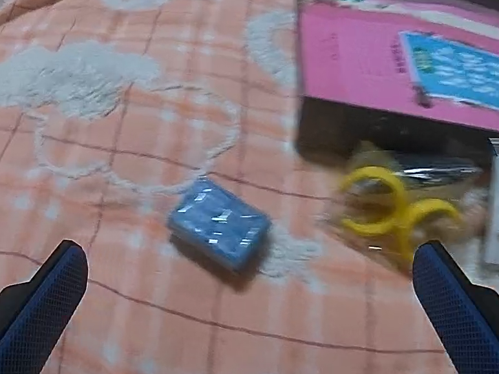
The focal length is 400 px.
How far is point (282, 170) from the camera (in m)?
0.231
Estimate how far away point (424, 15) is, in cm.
36.8
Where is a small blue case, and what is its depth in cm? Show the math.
Location: (209, 217)
Edge pixels: (181, 200), (257, 249)
Span in pixels = √((257 - 181)² + (249 - 200)²) = 90 px
Actual span ≈ 4.3 cm
Distance = focal length · actual span / span in pixels = 400 · 4.3 / 90 = 19.1 cm
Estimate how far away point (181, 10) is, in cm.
33.2
